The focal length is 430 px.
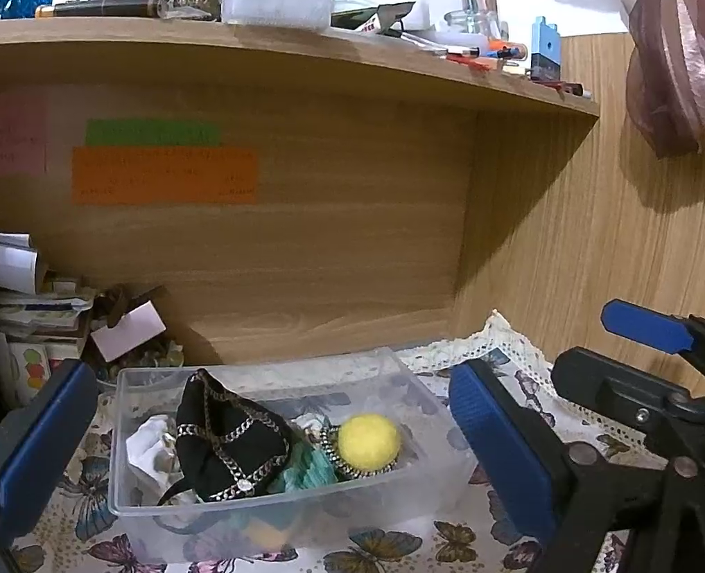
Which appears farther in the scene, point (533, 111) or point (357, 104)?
point (357, 104)

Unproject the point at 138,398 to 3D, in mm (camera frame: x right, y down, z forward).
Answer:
(-196, 111, 355)

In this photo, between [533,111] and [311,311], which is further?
[311,311]

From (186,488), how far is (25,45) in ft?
0.97

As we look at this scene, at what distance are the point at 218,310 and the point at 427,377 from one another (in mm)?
263

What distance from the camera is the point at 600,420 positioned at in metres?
0.43

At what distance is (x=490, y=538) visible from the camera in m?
0.29

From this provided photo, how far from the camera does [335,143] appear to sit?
19.35 inches

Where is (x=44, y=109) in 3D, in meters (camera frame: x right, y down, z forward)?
(-0.308, -0.178, 0.321)

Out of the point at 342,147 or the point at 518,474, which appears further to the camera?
the point at 342,147

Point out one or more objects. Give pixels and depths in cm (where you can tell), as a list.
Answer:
- clear plastic box (371, 501)
- pink curtain (690, 2)
- shelf (170, 43): 19.5 cm
- yellow ball (369, 438): 30.8 cm

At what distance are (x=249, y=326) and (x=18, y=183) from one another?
0.33 m

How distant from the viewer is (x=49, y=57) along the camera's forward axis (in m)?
0.20

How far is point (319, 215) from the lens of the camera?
515 mm

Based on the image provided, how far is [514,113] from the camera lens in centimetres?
48.0

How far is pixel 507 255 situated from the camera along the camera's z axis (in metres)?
0.56

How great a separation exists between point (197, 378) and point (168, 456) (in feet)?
0.21

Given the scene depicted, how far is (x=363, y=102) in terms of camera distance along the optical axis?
0.49 meters
